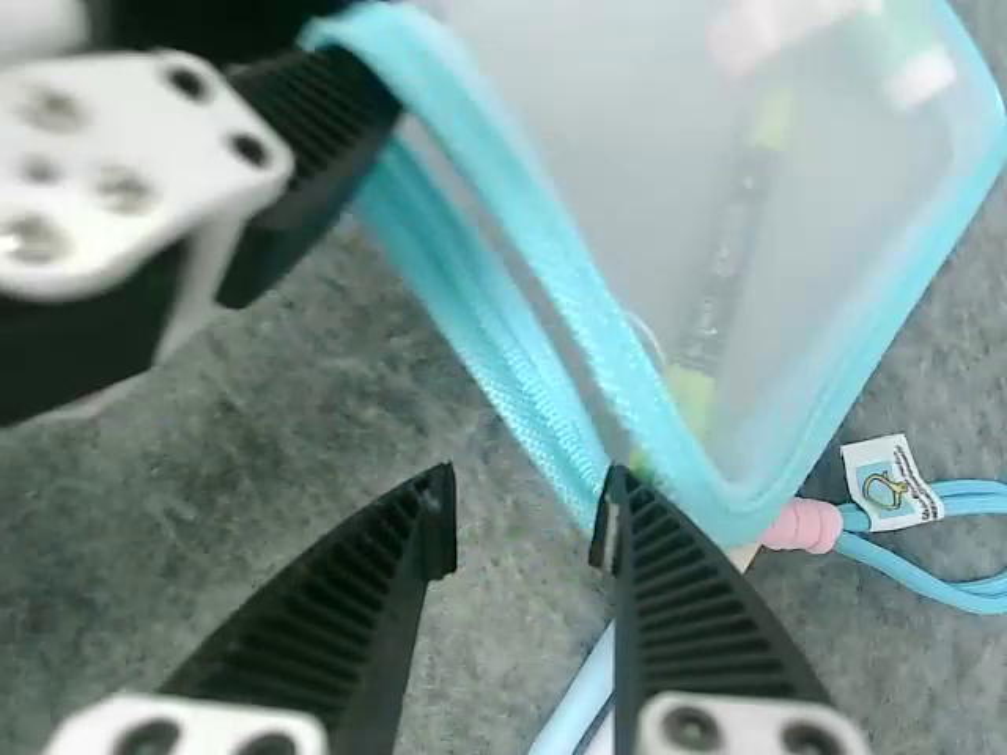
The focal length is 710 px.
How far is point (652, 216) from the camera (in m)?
0.228
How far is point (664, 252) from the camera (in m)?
0.228
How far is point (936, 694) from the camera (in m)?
0.230
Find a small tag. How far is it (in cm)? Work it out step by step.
Pixel: (886, 483)
Edge pixels: (882, 438), (903, 527)
Size in pixels = √((903 - 882)² + (527 - 438)²) = 91 px
Physical size ≈ 2.9 cm
Distance = focal length × physical size / size in pixels = 710 × 2.9 / 91 = 22.6 cm
